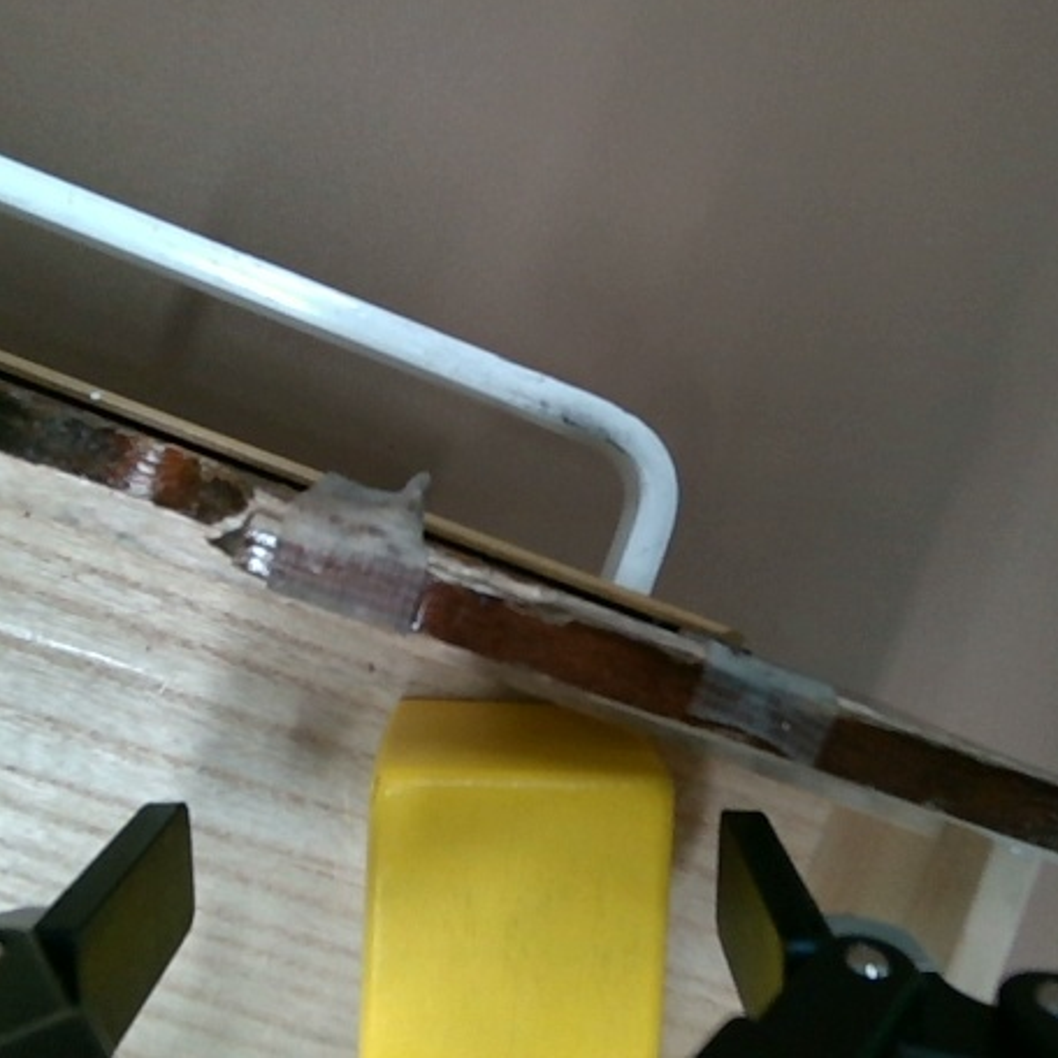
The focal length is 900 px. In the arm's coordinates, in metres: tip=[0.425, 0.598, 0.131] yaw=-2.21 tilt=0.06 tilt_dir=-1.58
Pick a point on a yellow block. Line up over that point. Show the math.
Yellow block: at (518, 875)
Spot straight below the gripper: (464, 831)
Gap right in the image ~ 0.010 m
Gap up in the image ~ 0.000 m
Image right, in the arm's axes = (cos(yaw), sin(yaw)) = (cos(-2.21), sin(-2.21)) = (-0.597, -0.803)
Image up, in the arm's axes = (-sin(yaw), cos(yaw)) = (0.803, -0.597)
Move = gap right * image right + gap up * image up = 0.010 * (-0.597, -0.803) + 0.000 * (0.803, -0.597) = (-0.006, -0.008) m
New position = tip + move = (0.425, 0.598) + (-0.006, -0.008) = (0.419, 0.590) m
Distance to move = sqrt((-0.006)**2 + (-0.008)**2) = 0.010 m
Lined up before moving (within 0.02 m)? 0.010 < 0.02, so yes
